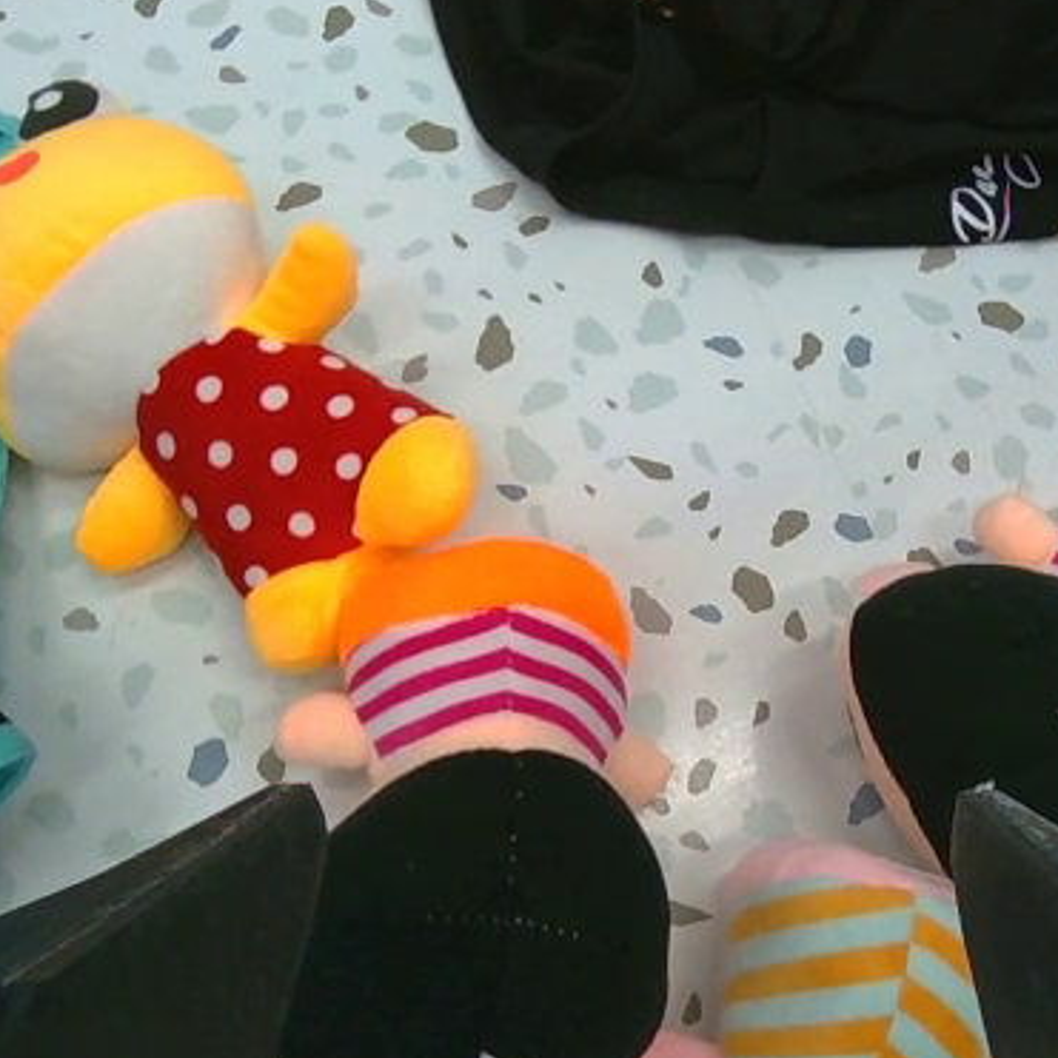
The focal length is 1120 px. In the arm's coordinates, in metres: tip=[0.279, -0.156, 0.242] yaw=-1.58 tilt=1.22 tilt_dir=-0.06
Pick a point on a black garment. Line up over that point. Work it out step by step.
Black garment: at (896, 92)
Where the gripper would land: (571, 930)
Offset right in the image ≈ 0.129 m
Offset up in the image ≈ 0.362 m
Image right, in the arm's axes = (cos(yaw), sin(yaw)) = (cos(-1.58), sin(-1.58)) = (-0.009, -1.000)
Image up, in the arm's axes = (-sin(yaw), cos(yaw)) = (1.000, -0.009)
Move = offset right × image right + offset up × image up = 0.129 × (-0.009, -1.000) + 0.362 × (1.000, -0.009) = (0.361, -0.132) m
Goal = tip + move = (0.279, -0.156) + (0.361, -0.132) = (0.640, -0.288) m
Distance to move = √(0.361² + (-0.132)²) = 0.384 m
Already lined up (within 0.02 m)? 0.384 ≥ 0.02, so no
